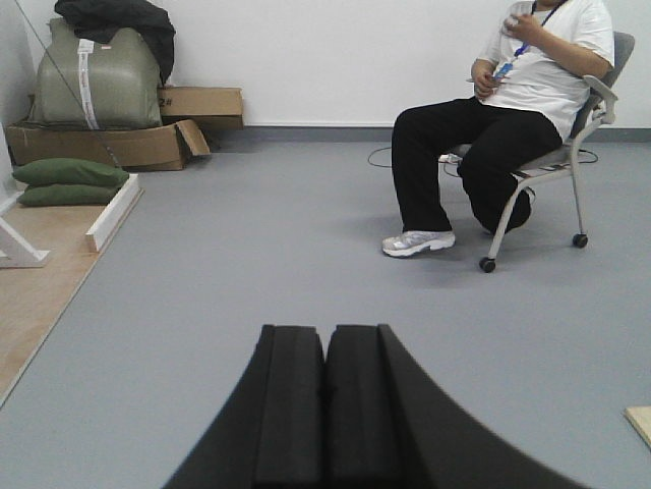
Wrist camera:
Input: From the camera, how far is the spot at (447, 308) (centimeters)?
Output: About 169.6 cm.
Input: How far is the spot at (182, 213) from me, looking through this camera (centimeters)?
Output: About 231.2 cm.
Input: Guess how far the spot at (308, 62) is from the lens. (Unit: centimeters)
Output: About 310.7 cm.
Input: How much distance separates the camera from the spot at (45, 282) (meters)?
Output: About 1.756 m.
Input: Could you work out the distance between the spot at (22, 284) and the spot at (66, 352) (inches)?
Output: About 17.2 in.
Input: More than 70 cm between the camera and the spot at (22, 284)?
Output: Yep.
